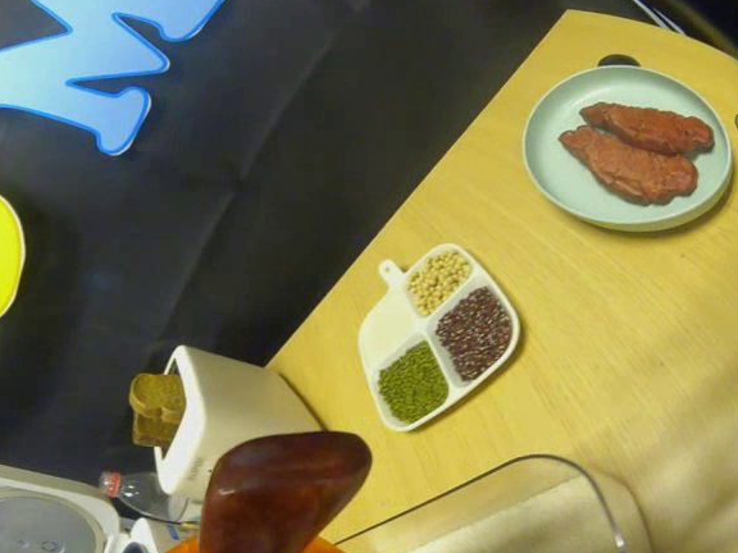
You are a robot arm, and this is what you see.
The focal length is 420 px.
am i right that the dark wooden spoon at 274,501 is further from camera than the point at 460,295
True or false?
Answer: false
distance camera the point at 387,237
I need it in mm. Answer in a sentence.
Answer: The distance from the camera to the point at 387,237 is 542 millimeters.
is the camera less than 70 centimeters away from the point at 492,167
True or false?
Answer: true
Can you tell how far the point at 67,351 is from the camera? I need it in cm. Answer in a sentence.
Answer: The point at 67,351 lies at roughly 54.1 centimeters from the camera.
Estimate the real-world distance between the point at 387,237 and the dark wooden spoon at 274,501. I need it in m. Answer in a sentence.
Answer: As the crow flies, the point at 387,237 to the dark wooden spoon at 274,501 is 0.491 meters.
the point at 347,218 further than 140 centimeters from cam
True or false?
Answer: false
